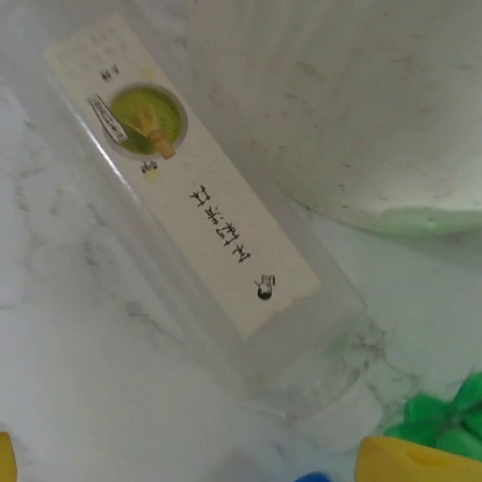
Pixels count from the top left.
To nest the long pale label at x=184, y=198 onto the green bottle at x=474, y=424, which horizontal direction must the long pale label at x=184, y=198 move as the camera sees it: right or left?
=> right
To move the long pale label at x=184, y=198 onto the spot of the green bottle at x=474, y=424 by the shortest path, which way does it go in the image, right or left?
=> right
